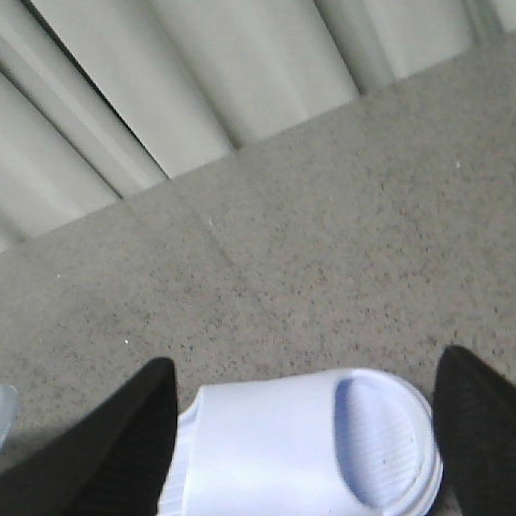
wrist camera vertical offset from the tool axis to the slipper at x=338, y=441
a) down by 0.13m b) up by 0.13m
a) down by 0.13m
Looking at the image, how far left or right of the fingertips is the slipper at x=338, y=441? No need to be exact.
right by 0.02m
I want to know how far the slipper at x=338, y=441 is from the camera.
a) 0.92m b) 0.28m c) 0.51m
b) 0.28m
